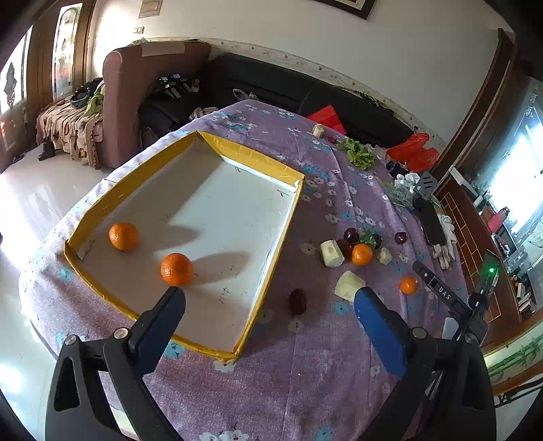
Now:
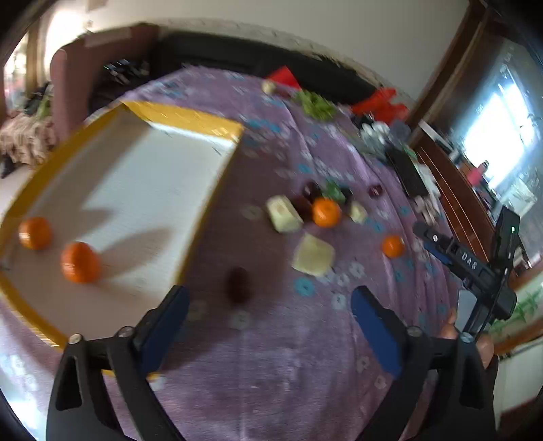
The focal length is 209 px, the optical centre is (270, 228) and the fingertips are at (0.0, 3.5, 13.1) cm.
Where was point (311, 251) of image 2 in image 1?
[348, 282]
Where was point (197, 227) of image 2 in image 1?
[277, 258]
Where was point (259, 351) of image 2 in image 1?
[306, 350]
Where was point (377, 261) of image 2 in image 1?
[395, 295]
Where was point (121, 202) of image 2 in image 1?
[204, 224]
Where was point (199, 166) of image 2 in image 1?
[267, 205]
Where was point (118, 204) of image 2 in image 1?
[201, 225]
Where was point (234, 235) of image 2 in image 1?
[295, 265]
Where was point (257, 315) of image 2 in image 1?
[307, 324]
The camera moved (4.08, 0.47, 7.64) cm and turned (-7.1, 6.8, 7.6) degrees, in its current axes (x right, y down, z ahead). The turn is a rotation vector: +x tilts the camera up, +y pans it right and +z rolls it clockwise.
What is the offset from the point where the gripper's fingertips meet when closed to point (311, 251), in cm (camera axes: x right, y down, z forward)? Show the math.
In image 1: (348, 282)
Lens distortion: too large to triangulate
Depth ≈ 23.1 cm
Right of the camera = (x − centre x) × depth / focal length = (311 − 270) × 23.1 / 209 = 4.5 cm
Down from the camera = (y − centre y) × depth / focal length = (251 − 228) × 23.1 / 209 = 2.5 cm
From the fingertips = (right, down, depth) − fingertips = (4.5, 2.5, 23.1) − (0.0, 3.5, 13.1) = (4.5, -1.0, 10.0) cm
Would closing now pinch that exact spot? no
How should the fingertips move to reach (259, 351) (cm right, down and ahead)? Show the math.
In image 1: (306, 350)
Lens distortion: too large to triangulate
Depth ≈ 15.2 cm
Right of the camera ≈ -0.9 cm
Down from the camera ≈ 10.3 cm
From the fingertips = (right, down, depth) − fingertips = (-0.9, 10.3, 15.2) − (0.0, 3.5, 13.1) = (-0.9, 6.8, 2.1) cm
Would closing now pinch that exact spot? no
